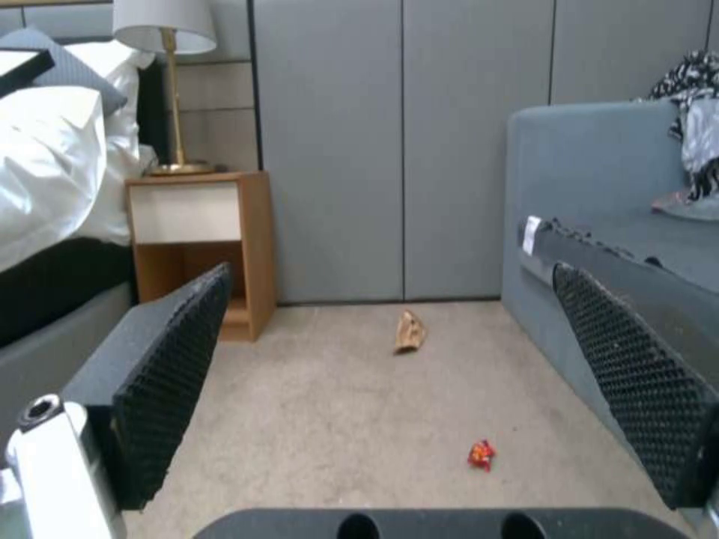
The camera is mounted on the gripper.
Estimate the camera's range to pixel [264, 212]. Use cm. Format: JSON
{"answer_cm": 134.5}
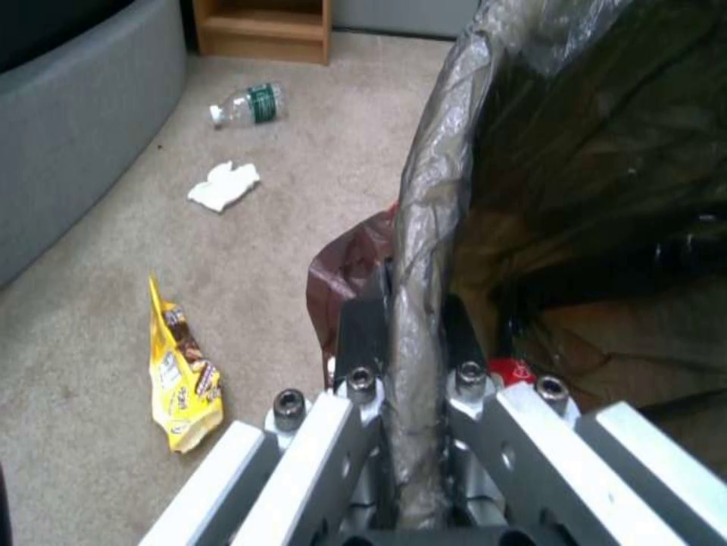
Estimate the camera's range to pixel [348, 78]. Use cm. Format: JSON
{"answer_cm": 109.2}
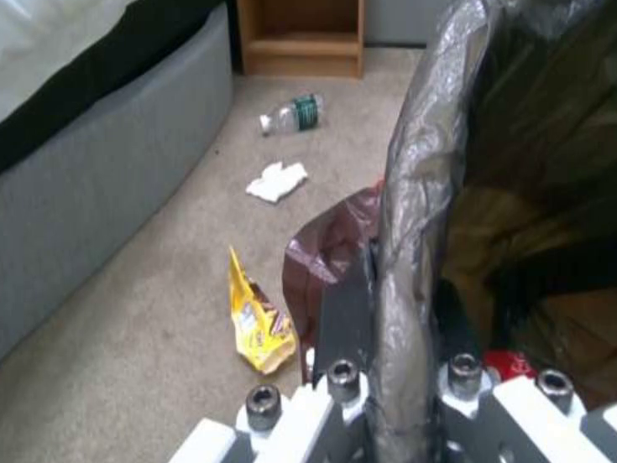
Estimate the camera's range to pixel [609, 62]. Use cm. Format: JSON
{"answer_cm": 12.6}
